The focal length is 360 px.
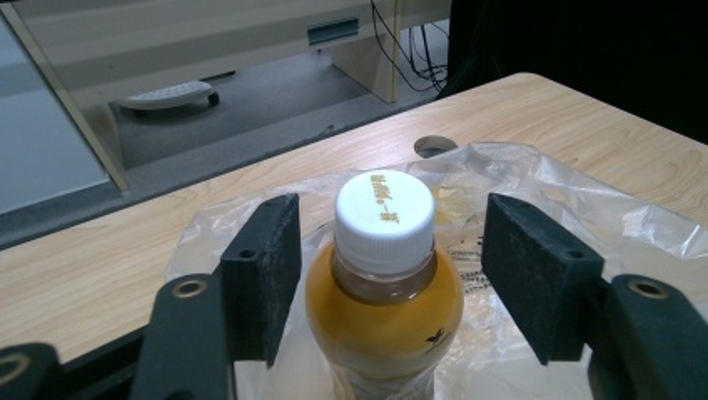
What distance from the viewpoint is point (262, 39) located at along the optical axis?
125.9 cm

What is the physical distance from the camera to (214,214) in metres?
0.226

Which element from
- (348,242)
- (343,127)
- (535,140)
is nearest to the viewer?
(348,242)

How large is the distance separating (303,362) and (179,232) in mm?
204

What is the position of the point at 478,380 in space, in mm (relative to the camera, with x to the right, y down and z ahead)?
(75, 108, 214)

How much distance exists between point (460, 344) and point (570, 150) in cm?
28.1

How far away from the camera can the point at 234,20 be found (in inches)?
46.46

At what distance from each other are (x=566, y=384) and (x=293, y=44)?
1347mm

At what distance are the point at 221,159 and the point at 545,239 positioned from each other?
148.0cm

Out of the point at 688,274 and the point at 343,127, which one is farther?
the point at 343,127

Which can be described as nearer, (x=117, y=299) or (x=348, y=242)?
(x=348, y=242)

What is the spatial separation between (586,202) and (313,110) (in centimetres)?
154.2

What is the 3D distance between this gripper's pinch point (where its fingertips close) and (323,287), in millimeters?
31

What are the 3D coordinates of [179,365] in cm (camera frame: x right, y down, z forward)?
(-2.3, 2.2, 4.7)

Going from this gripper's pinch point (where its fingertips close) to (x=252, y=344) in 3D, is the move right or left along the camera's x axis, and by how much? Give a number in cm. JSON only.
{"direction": "left", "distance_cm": 3.1}

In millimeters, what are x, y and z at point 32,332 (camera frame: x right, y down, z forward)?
(-232, 97, 260)

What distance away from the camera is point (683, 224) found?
21.5cm

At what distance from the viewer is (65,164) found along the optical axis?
3.832ft

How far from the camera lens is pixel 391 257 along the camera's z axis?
0.102 metres

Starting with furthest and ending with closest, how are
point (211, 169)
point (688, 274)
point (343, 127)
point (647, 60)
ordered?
point (343, 127), point (211, 169), point (647, 60), point (688, 274)

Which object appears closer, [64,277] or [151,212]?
[64,277]

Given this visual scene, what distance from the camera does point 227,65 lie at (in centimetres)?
125.7

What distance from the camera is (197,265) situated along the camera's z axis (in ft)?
0.632

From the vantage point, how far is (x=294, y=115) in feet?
5.436

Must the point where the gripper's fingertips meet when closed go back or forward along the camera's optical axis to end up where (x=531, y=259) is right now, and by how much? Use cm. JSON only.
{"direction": "back", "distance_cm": 3.3}

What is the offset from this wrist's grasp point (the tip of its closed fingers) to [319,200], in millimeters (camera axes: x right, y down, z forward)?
(-33, -6, 130)

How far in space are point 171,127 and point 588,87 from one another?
5.445ft
